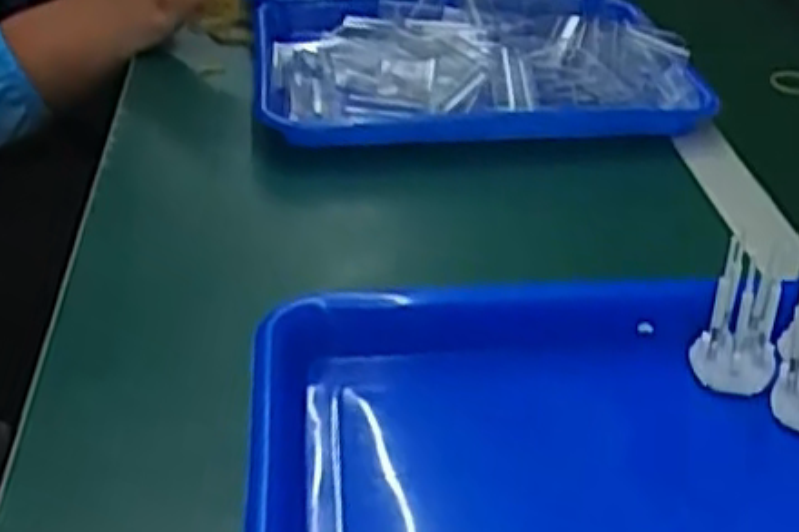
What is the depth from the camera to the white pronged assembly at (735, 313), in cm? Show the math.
Opposite edges: (753, 260), (704, 387)
Actual span across the view ≈ 6.2 cm
Span in the image = √((753 - 704)² + (387 - 260)²) = 136 px
Focal length ≈ 1060 px
Depth = focal length × actual span / span in the image = 1060 × 6.2 / 136 = 48.3 cm
